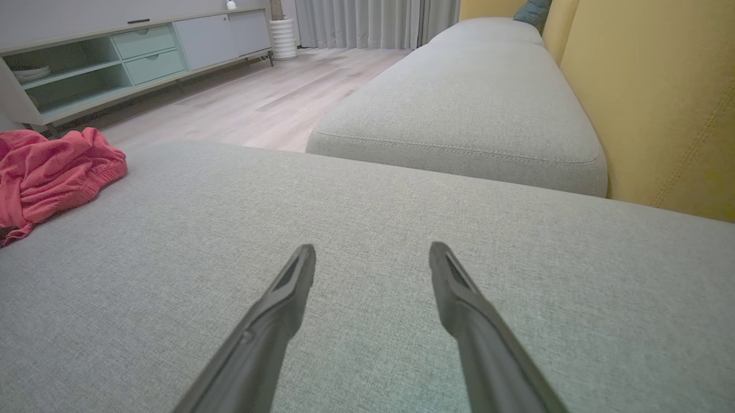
1. Compute the norm of the vector from the low cabinet at (x=115, y=57) to the yellow backrest at (x=649, y=104). (Unit: meters) Digits only.
2.465
2. Looking at this photo, what's the depth of the low cabinet at (x=115, y=57), in meters? Digits only.
1.632
3. How do point (x=604, y=201) and the yellow backrest at (x=649, y=104) compare, which is closer to the camera?
point (x=604, y=201)
4. Range to point (x=348, y=267), in meters? Digits only.
0.214
5. Distance of point (x=535, y=393) from the lens, in meters? Digits only.
0.055
6. Looking at this photo, what's the depth of point (x=510, y=223), in meters? Digits only.
0.247
7. Find the distance between point (x=609, y=269) and the camera. (Unit: meters) Digits only.
0.200
8. Identify whichever of point (x=504, y=29) and point (x=395, y=348) lies farther from the camera.
point (x=504, y=29)
